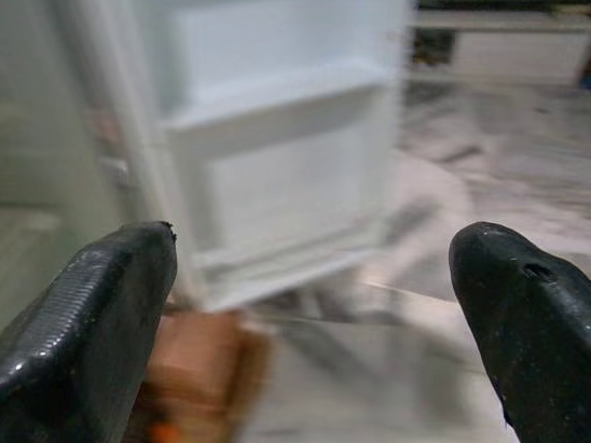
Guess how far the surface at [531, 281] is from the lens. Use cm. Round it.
7
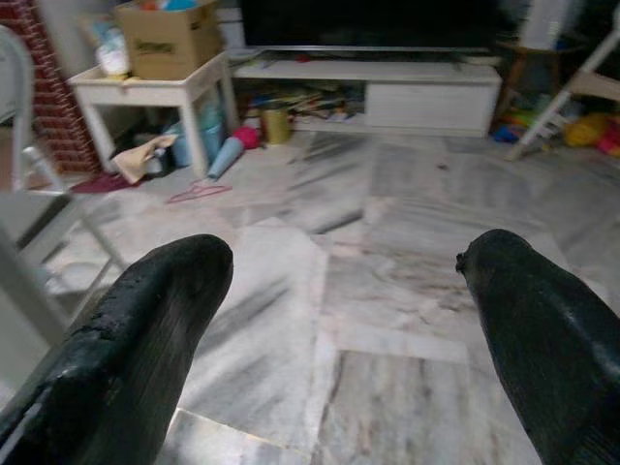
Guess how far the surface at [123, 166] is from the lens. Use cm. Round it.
147
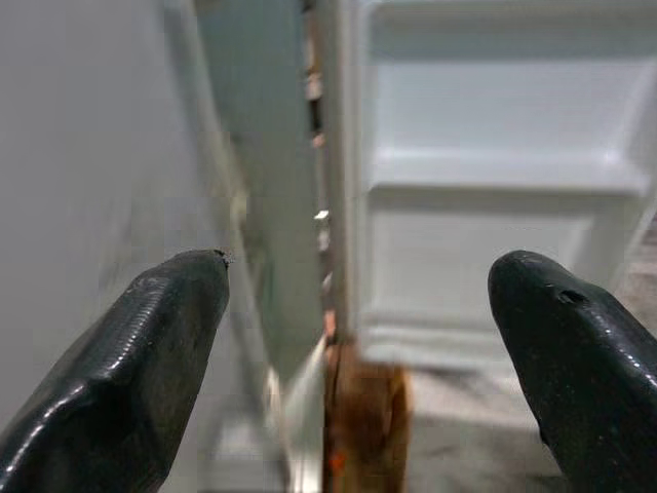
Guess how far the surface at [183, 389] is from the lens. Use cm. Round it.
8
